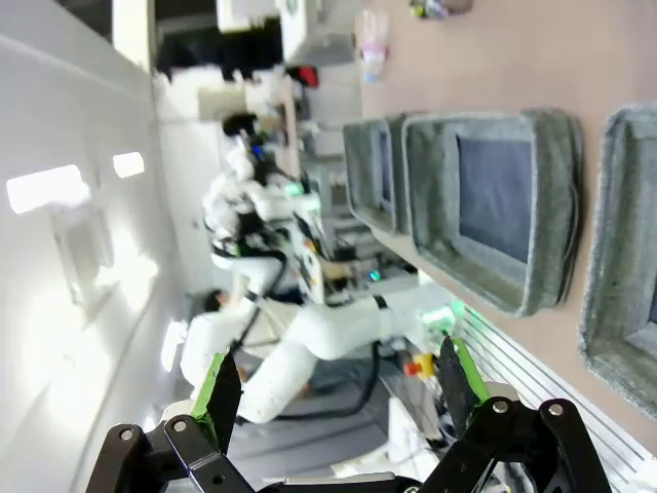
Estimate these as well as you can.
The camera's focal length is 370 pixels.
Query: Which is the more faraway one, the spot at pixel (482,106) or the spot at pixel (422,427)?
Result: The spot at pixel (422,427)
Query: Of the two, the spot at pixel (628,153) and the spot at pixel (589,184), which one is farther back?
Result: The spot at pixel (589,184)
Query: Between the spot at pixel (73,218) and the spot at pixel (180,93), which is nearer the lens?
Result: The spot at pixel (73,218)
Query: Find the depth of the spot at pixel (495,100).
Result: About 443 mm
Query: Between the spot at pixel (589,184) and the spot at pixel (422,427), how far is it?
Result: About 1050 mm
